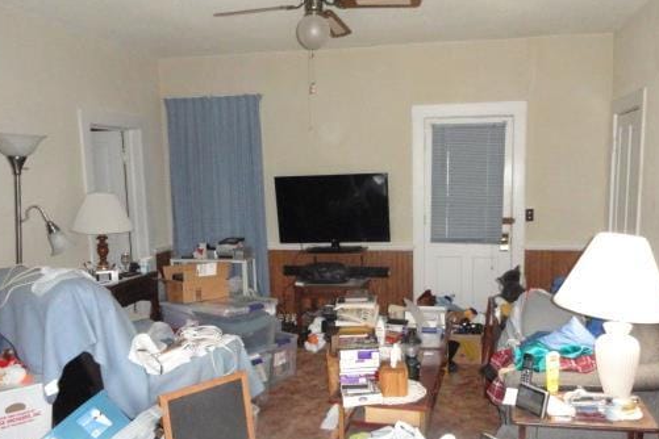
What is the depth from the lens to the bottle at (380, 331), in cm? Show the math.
Opposite edges: (380, 316), (380, 346)
Real size parallel to the image plane ≈ 16.5 cm
Size in pixels = 346 − 316 = 30 px
Focal length ≈ 570 px
Distance = focal length × real size / size in pixels = 570 × 16.5 / 30 = 313.5 cm
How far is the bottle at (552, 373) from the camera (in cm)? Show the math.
Opposite edges: (552, 351), (552, 394)
Real size parallel to the image plane ≈ 18.2 cm
Size in pixels = 394 − 351 = 43 px
Distance = focal length × real size / size in pixels = 570 × 18.2 / 43 = 241.3 cm
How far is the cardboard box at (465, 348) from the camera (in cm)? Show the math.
Opposite edges: (451, 338), (481, 338)
Real size parallel to the image plane ≈ 24.0 cm
Size in pixels = 481 − 451 = 30 px
Distance = focal length × real size / size in pixels = 570 × 24.0 / 30 = 456.0 cm
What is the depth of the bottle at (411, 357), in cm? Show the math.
Opposite edges: (410, 327), (413, 380)
Real size parallel to the image plane ≈ 30.5 cm
Size in pixels = √((413 − 410)² + (380 − 327)²) = 53 px
Distance = focal length × real size / size in pixels = 570 × 30.5 / 53 = 328.0 cm
